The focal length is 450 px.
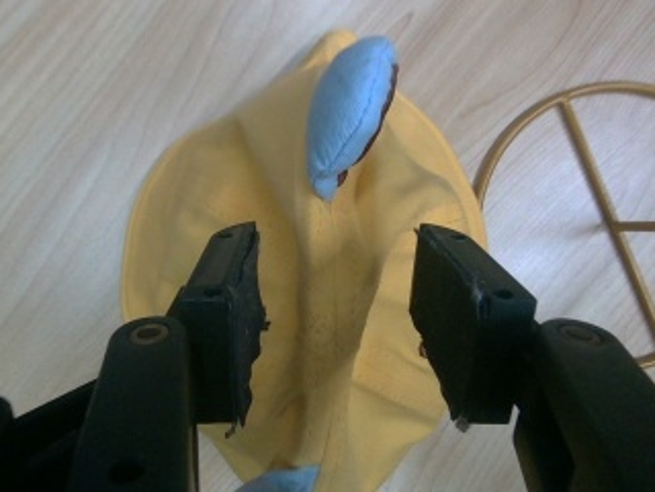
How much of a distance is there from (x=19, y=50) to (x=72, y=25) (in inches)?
1.27

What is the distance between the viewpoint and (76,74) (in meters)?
0.235

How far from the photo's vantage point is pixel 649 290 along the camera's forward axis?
0.261m

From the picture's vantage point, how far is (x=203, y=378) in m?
0.077

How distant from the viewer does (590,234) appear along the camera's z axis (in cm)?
25.8

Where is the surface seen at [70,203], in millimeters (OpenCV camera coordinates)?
(-142, -23, 236)

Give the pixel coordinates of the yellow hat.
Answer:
(314, 339)

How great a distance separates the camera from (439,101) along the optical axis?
0.250 m

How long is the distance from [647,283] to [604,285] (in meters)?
0.024

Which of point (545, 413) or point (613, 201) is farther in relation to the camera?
point (613, 201)

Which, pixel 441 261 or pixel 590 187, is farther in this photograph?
pixel 590 187

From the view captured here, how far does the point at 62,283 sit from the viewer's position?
237 millimetres

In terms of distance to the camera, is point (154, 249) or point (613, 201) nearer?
point (154, 249)

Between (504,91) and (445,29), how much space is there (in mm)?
47

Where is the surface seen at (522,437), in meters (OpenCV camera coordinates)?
(0.031, 0.031, 0.073)

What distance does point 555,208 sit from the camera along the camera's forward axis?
25.6 centimetres

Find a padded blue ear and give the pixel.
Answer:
[351,107]

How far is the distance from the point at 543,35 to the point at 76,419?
0.934ft

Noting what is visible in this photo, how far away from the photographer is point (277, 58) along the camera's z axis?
24.2cm
